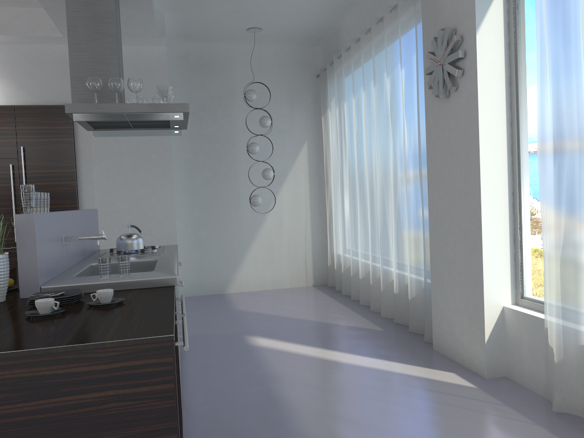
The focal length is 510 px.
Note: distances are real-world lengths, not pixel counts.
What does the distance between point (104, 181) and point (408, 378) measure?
4.17 meters

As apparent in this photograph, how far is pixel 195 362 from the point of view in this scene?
4.17 m

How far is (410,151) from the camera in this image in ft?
15.1

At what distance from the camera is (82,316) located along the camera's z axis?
2.17 meters

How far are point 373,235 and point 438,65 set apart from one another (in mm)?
2227

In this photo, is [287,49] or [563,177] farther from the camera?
[287,49]

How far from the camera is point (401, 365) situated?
388cm

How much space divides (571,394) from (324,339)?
2.24 meters

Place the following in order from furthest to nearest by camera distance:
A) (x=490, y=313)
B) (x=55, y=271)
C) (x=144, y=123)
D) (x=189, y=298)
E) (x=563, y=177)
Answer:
(x=189, y=298)
(x=144, y=123)
(x=490, y=313)
(x=55, y=271)
(x=563, y=177)

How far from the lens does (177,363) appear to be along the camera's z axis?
2284 mm

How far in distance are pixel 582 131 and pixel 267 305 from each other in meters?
4.31

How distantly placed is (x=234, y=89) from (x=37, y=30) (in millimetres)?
2566

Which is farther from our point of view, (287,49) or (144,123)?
(287,49)

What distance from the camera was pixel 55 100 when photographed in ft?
19.1

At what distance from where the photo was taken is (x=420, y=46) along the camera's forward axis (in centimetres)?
428

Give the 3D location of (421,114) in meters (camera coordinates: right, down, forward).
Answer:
(1.11, -0.89, 4.34)

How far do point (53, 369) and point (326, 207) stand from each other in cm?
566

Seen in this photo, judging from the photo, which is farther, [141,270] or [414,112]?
[414,112]

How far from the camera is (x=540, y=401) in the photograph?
3117 millimetres

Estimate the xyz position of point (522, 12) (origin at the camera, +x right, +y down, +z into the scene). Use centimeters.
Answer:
(154, -138, 337)

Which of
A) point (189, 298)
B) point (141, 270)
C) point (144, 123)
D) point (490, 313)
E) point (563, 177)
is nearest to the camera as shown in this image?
point (563, 177)

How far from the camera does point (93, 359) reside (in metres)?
1.75

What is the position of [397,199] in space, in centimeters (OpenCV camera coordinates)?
(103, -19, 493)
